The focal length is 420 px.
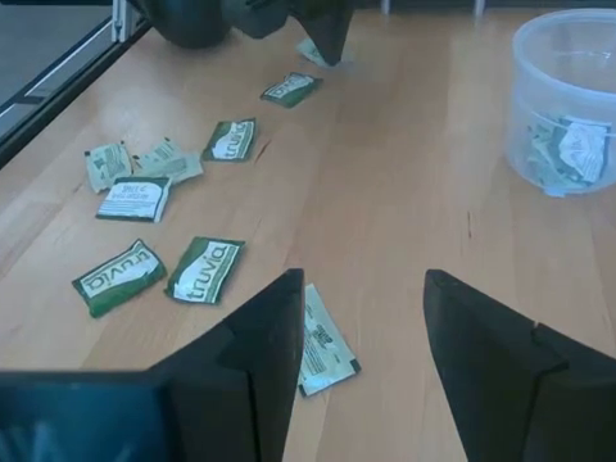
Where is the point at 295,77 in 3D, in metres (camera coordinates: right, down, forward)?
(-0.012, -0.154, 0.419)

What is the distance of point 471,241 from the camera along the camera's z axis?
263 mm

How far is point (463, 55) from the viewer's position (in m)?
0.413

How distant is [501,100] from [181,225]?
286mm

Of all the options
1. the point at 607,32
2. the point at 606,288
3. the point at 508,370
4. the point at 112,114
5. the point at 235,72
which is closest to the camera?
the point at 508,370

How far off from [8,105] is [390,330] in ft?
7.840

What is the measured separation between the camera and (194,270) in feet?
0.889

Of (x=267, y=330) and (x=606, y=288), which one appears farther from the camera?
(x=606, y=288)

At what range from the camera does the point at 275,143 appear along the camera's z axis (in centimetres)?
35.3

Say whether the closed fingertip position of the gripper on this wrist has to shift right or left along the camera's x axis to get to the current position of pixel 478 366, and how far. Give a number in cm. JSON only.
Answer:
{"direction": "right", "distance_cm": 1.7}

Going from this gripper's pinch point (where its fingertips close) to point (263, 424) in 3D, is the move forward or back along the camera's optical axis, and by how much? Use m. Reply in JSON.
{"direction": "back", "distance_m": 0.039}

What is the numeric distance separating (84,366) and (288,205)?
0.160 metres

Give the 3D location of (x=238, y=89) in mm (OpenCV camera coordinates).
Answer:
(-69, -141, 418)

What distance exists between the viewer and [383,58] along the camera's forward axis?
0.426m

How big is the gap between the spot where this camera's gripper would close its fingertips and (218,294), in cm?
16.5

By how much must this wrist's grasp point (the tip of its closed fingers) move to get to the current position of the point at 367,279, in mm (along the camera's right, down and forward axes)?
(22, 11, 145)

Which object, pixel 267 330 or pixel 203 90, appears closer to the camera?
pixel 267 330

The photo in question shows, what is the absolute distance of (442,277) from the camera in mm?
101

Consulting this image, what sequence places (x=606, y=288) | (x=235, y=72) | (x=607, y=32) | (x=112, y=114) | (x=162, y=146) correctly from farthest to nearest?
(x=235, y=72) → (x=112, y=114) → (x=162, y=146) → (x=607, y=32) → (x=606, y=288)

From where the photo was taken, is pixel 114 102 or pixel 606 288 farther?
pixel 114 102

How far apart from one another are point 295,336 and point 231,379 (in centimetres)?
4.0

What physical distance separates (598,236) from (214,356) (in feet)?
0.894

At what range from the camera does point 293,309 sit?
89mm

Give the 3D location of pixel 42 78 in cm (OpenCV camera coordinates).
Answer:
(-134.4, -77.2, 215.2)

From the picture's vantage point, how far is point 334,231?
0.923ft

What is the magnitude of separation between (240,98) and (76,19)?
2.891m

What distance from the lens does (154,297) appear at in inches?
10.40
